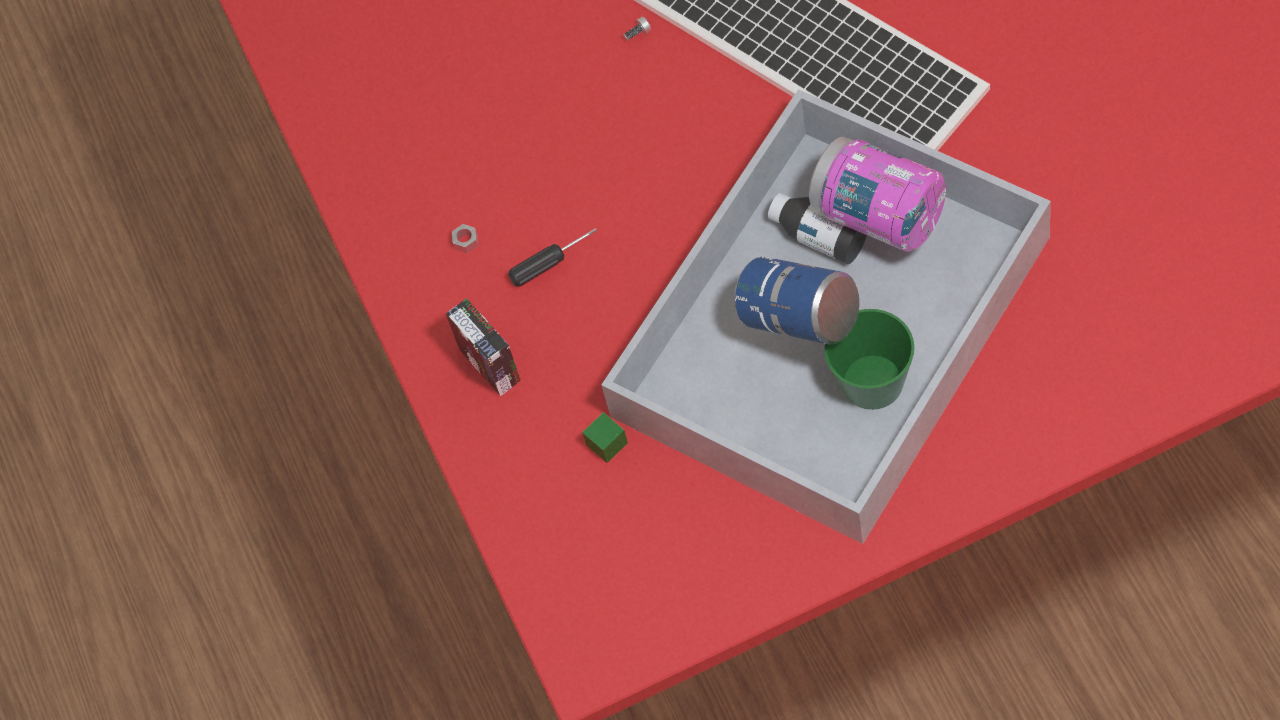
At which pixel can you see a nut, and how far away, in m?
[462,232], 2.964 m

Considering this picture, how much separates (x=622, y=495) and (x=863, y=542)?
253mm

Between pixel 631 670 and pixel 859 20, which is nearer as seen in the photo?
pixel 631 670

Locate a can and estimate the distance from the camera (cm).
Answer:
(797, 300), 272.1 cm

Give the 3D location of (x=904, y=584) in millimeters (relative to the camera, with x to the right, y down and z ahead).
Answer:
(340, 288, 3517)

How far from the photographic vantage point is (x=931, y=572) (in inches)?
138.59

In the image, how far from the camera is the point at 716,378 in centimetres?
284.9

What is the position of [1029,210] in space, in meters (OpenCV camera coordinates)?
(0.404, -0.155, 2.839)

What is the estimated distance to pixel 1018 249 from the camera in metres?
2.794

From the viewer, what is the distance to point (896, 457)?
2.714 m

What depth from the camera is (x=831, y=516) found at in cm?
273.0

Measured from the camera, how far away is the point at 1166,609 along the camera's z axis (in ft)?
11.347

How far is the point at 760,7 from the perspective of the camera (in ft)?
9.981

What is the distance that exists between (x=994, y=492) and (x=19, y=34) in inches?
77.03

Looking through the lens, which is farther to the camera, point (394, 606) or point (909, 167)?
point (394, 606)

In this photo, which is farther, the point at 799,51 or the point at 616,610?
the point at 799,51

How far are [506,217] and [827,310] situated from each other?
0.431m

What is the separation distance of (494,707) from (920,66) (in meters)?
1.050

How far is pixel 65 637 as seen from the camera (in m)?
3.626
